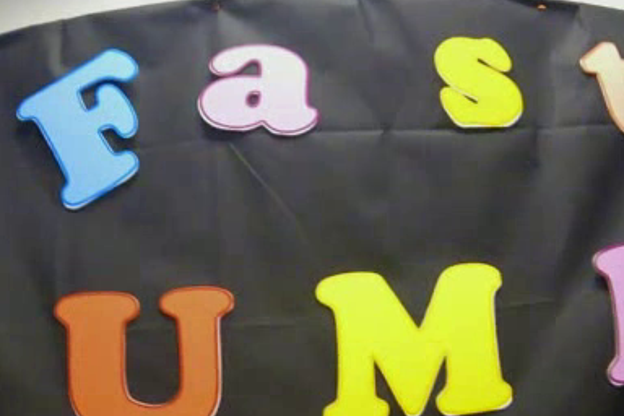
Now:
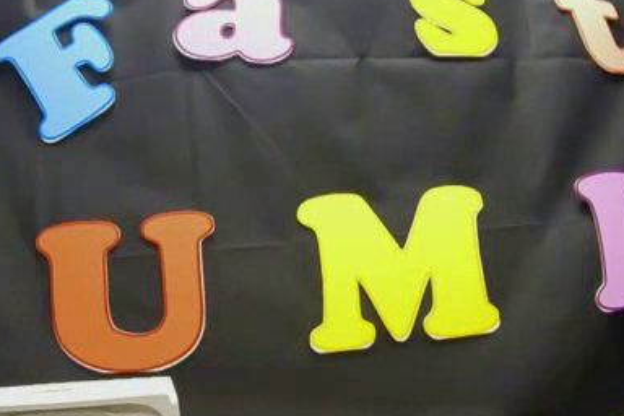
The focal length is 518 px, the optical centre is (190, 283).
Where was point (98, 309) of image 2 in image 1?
[115, 380]
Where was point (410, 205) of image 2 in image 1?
[428, 284]
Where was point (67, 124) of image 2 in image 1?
[89, 191]
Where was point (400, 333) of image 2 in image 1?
[413, 411]
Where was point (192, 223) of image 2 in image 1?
[211, 299]
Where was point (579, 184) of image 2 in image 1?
[597, 258]
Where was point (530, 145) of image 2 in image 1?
[550, 219]
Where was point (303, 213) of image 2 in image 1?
[321, 291]
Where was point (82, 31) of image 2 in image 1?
[107, 93]
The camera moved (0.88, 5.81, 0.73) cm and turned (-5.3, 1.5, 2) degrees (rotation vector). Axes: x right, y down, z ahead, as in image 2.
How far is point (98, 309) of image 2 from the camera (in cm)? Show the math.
Match in image 1: (115, 380)
Lens distortion: too large to triangulate
Depth by eye ~ 85.7 cm
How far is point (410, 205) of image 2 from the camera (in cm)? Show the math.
Match in image 1: (428, 284)
Lens distortion: too large to triangulate
Depth by eye ~ 80.9 cm
